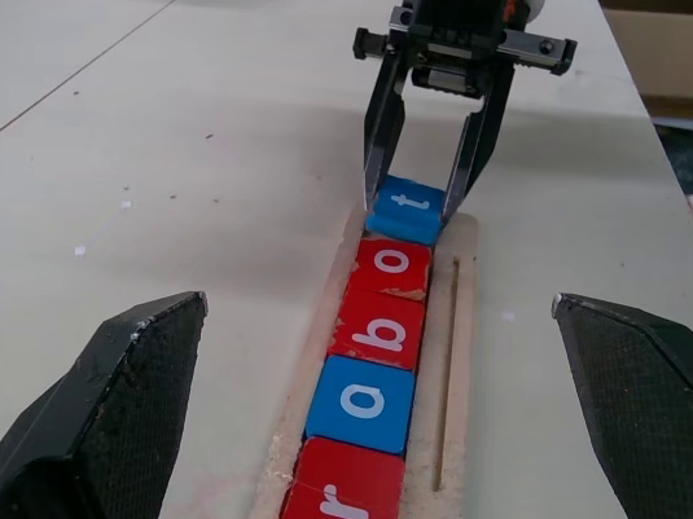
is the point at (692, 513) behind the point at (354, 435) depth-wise Nope
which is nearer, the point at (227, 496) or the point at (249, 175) point at (227, 496)
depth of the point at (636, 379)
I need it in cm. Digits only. 7.6
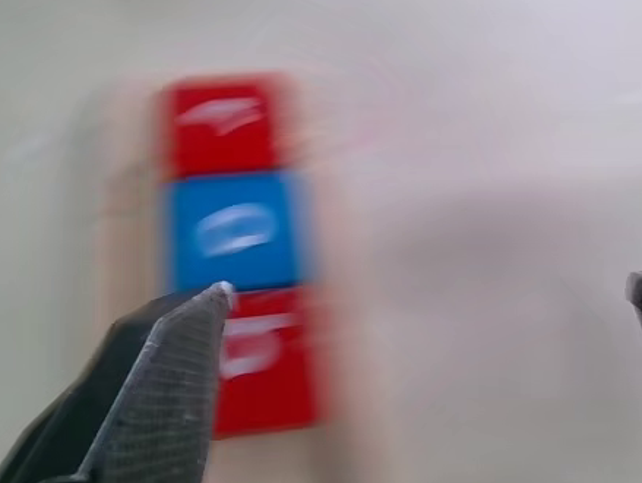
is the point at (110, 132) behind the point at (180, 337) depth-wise Yep
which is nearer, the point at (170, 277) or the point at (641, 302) point at (641, 302)
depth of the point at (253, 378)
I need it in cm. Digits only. 12.3
